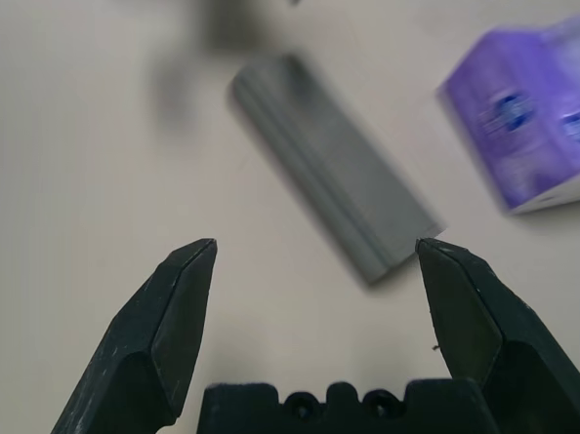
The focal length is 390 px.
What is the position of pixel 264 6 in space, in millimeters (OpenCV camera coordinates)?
(-22, -179, 327)

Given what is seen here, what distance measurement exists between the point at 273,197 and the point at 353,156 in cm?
5.7

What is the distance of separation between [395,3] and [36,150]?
35.1 cm

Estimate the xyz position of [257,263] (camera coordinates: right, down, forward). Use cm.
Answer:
(-1.9, 2.7, 21.7)

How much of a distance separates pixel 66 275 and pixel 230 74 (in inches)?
6.89

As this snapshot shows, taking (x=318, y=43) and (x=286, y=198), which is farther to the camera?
(x=318, y=43)

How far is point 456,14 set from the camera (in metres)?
0.410

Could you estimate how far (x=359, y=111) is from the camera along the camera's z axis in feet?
0.981

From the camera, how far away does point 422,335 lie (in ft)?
0.744

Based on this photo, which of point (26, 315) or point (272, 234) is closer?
point (26, 315)

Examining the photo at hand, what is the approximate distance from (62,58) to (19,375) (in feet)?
0.629

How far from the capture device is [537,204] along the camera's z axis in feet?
0.955

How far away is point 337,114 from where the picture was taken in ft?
0.855

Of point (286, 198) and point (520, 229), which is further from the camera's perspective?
point (520, 229)

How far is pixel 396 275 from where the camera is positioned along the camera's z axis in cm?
24.0

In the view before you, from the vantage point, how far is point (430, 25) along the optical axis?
385 mm

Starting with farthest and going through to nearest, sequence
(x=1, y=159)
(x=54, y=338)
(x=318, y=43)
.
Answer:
(x=318, y=43) → (x=1, y=159) → (x=54, y=338)

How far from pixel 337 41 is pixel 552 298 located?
256 mm

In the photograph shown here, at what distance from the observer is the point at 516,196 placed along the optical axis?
28.8 cm

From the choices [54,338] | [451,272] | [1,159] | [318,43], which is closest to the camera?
[451,272]

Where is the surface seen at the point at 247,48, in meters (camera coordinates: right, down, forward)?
(-0.033, -0.130, 0.296)

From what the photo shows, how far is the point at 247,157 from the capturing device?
0.249 meters

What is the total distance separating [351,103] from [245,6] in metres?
0.123
